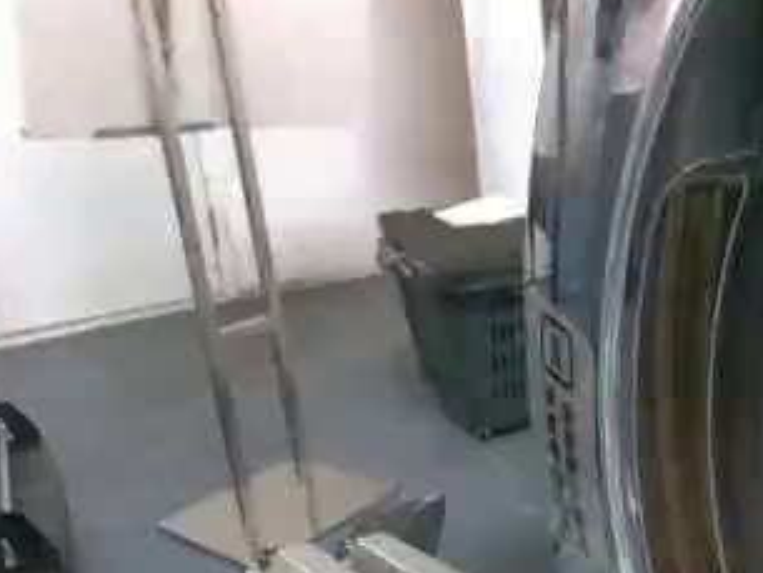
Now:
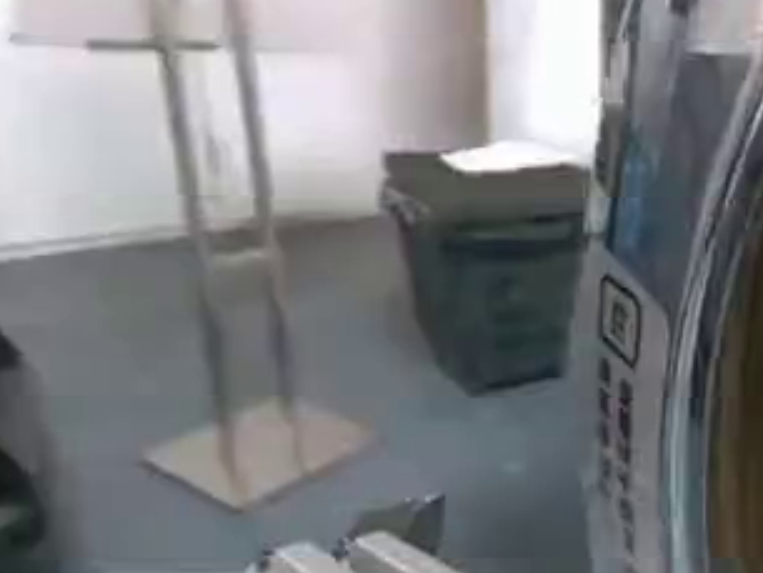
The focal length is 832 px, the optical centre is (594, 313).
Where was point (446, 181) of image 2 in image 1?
[438, 236]
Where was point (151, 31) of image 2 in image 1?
[151, 116]
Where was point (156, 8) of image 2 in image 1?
[154, 95]
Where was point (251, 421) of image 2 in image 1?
[265, 483]
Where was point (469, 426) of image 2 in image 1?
[478, 473]
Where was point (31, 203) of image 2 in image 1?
[43, 288]
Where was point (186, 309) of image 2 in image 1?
[198, 379]
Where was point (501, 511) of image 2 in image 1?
[514, 553]
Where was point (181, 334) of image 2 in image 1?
[194, 404]
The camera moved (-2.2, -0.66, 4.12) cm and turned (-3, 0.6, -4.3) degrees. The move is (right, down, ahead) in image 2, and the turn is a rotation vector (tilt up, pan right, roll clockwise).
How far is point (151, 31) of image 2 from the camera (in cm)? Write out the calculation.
In image 1: (151, 116)
Lens distortion: small
Without the rotation = (151, 116) rotated by (3, -0.6, 4.3) degrees = (151, 34)
Shift in y = 34 - 31 = 3 px, too small to triangulate
Estimated depth ≈ 113.5 cm
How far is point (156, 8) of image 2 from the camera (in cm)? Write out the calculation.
In image 1: (154, 95)
Lens distortion: small
Without the rotation = (154, 95) rotated by (3, -0.6, 4.3) degrees = (155, 13)
Shift in y = 13 - 8 = 5 px, too small to triangulate
Estimated depth ≈ 112.0 cm
